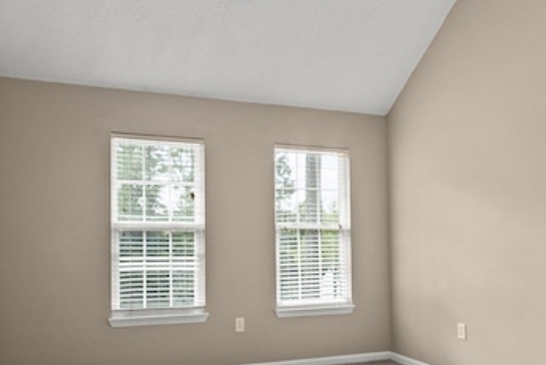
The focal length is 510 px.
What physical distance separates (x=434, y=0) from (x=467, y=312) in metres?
2.28

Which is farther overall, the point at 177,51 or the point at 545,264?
the point at 177,51

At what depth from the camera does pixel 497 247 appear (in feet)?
11.4

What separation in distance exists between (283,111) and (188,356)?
2.22m

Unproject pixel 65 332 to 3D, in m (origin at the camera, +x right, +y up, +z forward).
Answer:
(-1.53, -1.11, 3.63)

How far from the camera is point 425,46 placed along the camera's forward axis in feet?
14.1

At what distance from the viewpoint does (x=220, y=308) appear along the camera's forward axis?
4.10 metres

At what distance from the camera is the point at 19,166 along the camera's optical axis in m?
3.70

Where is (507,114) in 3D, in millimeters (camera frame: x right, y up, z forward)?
(1523, 428, 3490)

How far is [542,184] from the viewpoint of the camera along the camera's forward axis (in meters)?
3.19

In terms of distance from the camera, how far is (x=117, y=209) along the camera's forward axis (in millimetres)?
3942

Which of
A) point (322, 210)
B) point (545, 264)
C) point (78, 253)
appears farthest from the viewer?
point (322, 210)

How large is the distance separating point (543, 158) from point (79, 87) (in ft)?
10.6

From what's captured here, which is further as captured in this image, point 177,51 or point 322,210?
point 322,210

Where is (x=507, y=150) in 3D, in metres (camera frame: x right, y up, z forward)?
(1.52, 0.19, 3.47)

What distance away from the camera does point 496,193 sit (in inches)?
139

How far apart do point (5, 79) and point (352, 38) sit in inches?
103

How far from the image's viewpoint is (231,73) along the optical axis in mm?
4157

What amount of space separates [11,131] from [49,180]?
436 mm

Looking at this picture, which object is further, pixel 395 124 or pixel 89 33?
pixel 395 124

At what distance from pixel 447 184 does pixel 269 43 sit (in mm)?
1731

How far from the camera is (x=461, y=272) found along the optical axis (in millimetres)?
3807

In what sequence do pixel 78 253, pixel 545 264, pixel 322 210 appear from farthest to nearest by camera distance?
pixel 322 210 → pixel 78 253 → pixel 545 264
